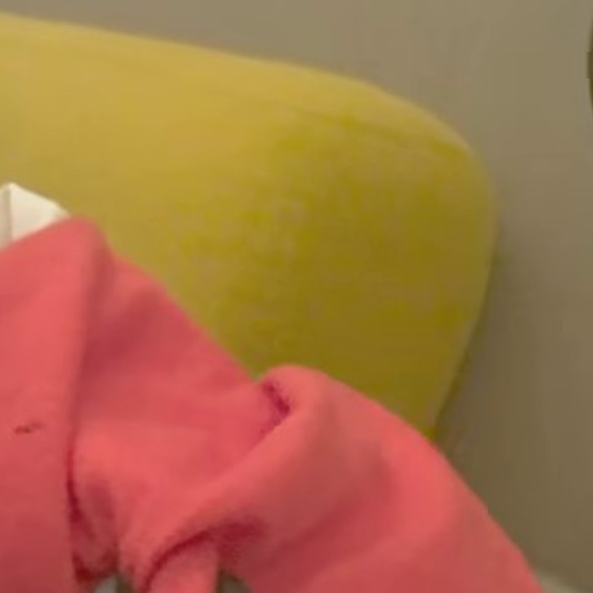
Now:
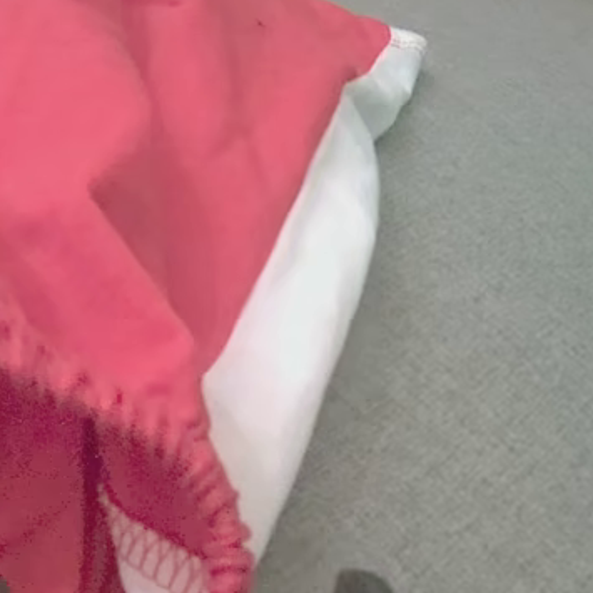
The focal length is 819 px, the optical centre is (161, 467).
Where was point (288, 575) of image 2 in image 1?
out of view
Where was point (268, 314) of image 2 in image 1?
out of view
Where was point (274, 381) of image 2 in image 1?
out of view
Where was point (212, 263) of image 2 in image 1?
out of view
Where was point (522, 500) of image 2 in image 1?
out of view
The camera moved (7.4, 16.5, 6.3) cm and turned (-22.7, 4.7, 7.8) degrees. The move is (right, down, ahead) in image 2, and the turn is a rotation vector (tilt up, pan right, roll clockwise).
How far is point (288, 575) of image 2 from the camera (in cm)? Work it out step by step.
In image 1: out of view, so can't triangulate
Estimated depth: about 15.1 cm
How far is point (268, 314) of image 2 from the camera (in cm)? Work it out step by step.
In image 1: out of view, so can't triangulate
Estimated depth: about 15.5 cm
